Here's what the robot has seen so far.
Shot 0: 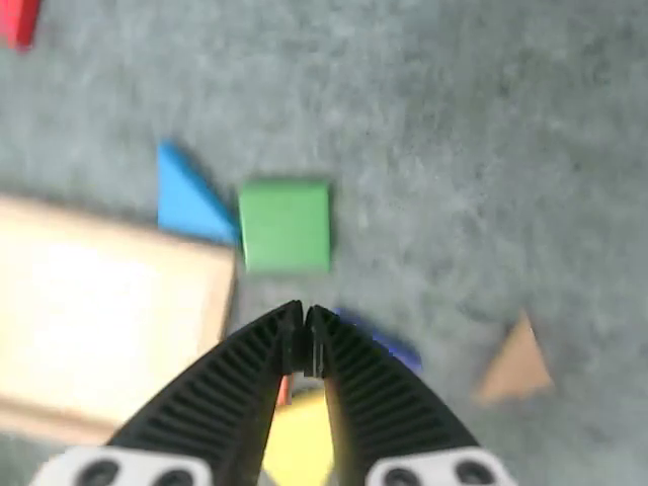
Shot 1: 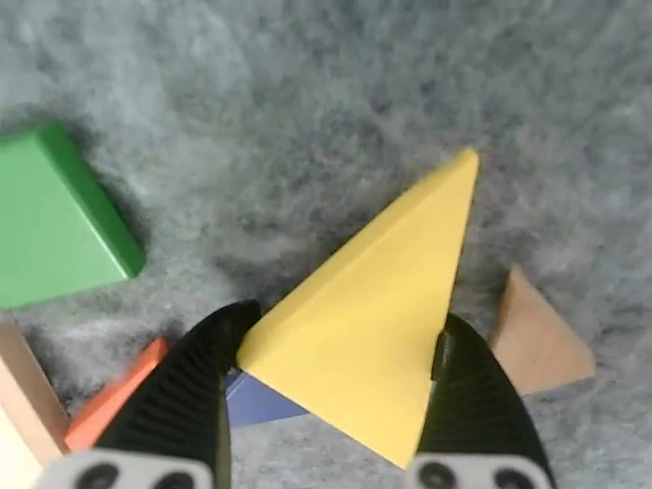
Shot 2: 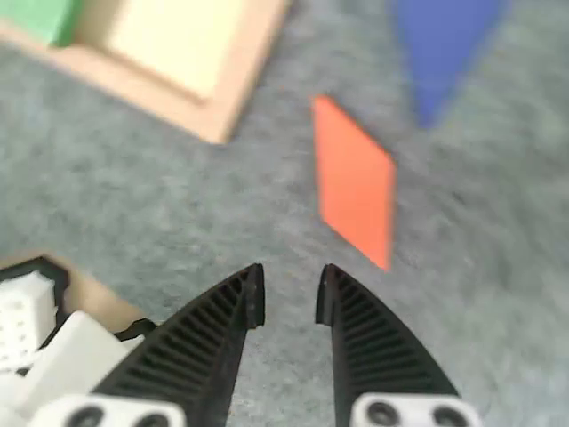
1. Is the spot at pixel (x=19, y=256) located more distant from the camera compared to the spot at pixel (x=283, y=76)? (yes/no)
Yes.
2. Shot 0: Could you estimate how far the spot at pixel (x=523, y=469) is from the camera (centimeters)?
23.5 centimeters.
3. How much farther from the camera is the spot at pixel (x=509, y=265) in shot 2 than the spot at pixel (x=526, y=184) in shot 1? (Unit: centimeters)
8.7 centimeters.
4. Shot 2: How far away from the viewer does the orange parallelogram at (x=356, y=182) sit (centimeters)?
15.4 centimeters.
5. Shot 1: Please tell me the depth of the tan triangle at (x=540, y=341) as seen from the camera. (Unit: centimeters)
11.3 centimeters.
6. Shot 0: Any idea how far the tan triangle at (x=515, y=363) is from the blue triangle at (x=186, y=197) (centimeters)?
15.8 centimeters.
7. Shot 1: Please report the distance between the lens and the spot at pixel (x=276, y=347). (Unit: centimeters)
10.3 centimeters.
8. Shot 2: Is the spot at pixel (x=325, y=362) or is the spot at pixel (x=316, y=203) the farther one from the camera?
The spot at pixel (x=325, y=362).
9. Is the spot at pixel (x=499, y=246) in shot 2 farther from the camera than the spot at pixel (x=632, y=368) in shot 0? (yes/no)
No.
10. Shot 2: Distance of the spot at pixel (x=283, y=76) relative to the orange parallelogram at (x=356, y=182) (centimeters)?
4.8 centimeters.
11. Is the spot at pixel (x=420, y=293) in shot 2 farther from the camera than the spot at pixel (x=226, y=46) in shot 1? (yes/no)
Yes.
